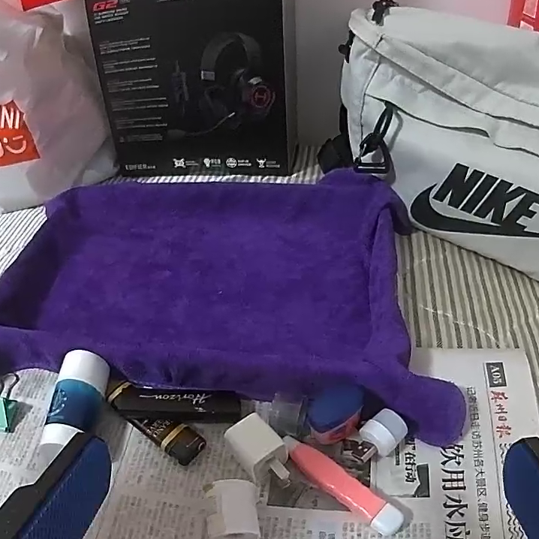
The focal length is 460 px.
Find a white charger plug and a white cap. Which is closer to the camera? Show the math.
White charger plug: at (257, 449), depth ≈ 25.3 cm
White cap: at (232, 513), depth ≈ 22.4 cm
Compare the depths: 22.4 < 25.3
Answer: white cap
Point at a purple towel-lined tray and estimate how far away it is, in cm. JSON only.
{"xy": [215, 276], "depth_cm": 38.7}
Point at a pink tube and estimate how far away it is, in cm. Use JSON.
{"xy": [342, 483], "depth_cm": 25.1}
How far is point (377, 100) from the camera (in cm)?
36.8
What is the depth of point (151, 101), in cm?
44.9
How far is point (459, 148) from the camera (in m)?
0.348
